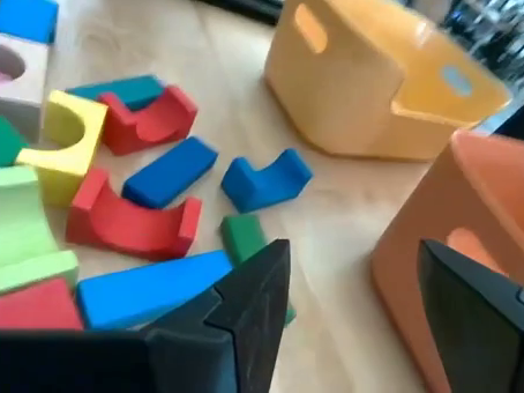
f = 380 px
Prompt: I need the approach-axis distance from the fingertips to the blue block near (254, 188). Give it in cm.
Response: Roughly 13.9 cm

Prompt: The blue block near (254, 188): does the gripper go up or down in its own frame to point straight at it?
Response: Down

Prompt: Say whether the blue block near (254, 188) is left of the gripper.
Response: Yes

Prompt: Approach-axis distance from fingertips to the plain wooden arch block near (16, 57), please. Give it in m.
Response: Roughly 0.136 m

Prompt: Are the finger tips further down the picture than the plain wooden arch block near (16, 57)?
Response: Yes

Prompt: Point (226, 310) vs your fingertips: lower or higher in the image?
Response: Lower

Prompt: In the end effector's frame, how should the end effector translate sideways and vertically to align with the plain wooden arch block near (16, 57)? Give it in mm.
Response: 189 mm left and 49 mm up

